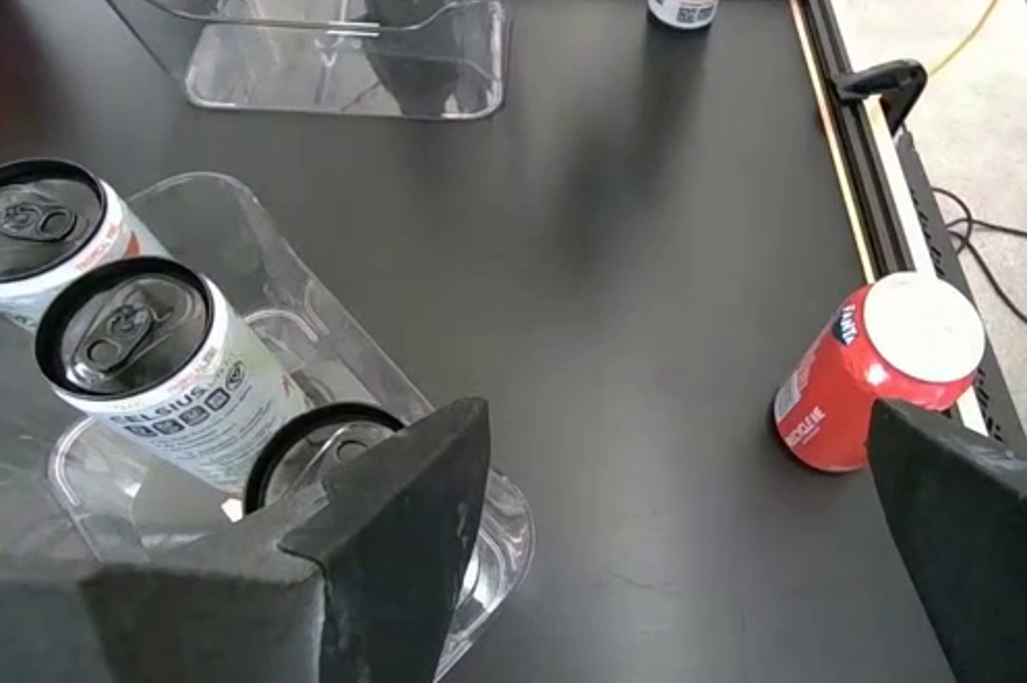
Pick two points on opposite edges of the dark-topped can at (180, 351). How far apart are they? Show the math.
Real span ≈ 5.7 cm
Edges: (131, 437), (216, 290)
Apparent span = √((216 − 131)² + (437 − 290)²) = 170 px
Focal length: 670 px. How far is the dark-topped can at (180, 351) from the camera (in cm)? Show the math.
Depth = focal length × real span / apparent span = 670 × 5.7 / 170 = 22.5 cm
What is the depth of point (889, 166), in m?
0.49
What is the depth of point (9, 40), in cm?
49.0
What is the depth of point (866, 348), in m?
0.29
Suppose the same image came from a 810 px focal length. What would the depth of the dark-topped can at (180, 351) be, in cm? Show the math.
Depth = focal length × real span / apparent span = 810 × 5.7 / 170 = 27.2 cm
